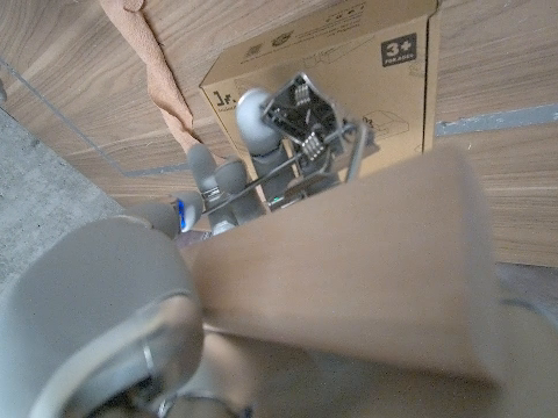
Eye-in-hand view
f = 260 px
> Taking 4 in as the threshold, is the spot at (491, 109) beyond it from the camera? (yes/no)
Yes
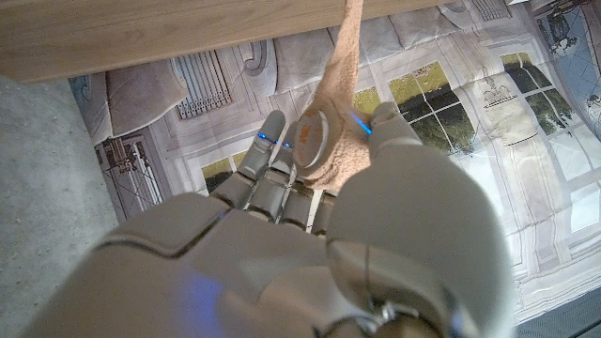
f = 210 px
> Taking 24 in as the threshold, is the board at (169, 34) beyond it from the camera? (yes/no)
No
